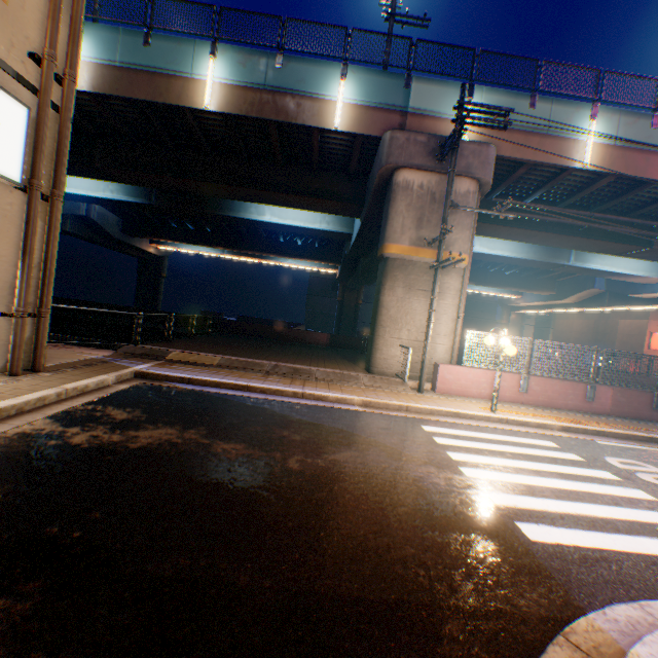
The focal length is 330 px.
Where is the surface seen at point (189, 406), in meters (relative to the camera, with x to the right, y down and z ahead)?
(-2.91, 1.62, 6.88)

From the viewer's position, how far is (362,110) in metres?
12.8

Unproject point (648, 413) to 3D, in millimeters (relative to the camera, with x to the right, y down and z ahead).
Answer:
(10931, 2904, 11266)

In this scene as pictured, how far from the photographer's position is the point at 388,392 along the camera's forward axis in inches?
403

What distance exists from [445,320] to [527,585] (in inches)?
400

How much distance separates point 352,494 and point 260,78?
14724mm

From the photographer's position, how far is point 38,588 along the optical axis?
2.35m

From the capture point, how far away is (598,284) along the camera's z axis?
28359 mm

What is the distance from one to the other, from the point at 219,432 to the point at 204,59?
46.5 ft

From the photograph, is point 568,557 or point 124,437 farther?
point 124,437

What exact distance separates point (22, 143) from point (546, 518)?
1070 cm

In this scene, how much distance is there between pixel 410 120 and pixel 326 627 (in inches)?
594

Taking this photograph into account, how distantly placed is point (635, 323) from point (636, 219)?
21.1m

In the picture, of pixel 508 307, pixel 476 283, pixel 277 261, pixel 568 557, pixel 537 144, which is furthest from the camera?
pixel 508 307

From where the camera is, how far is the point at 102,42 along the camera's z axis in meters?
12.4

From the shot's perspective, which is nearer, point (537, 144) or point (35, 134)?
point (35, 134)

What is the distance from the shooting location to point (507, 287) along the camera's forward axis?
34031 mm

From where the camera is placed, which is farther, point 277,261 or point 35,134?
point 277,261

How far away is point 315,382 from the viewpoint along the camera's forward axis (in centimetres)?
1013

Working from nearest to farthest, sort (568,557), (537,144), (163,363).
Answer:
(568,557)
(163,363)
(537,144)

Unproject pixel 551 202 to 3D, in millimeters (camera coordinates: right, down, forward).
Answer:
(11237, -6410, 16609)

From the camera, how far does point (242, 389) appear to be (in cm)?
870

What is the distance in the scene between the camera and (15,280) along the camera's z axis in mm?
6738
